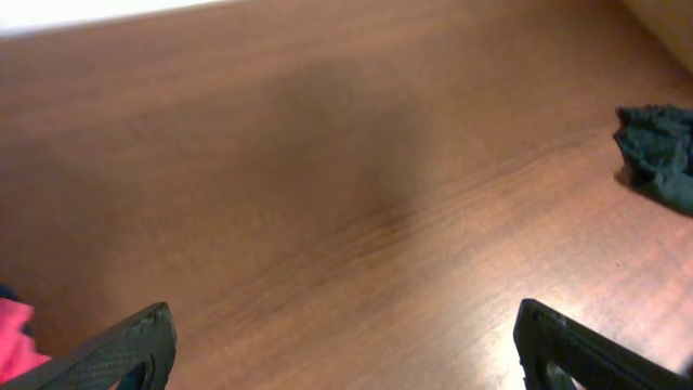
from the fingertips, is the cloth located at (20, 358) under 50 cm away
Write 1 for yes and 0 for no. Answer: 1
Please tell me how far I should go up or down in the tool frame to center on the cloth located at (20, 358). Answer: down 13.0 cm
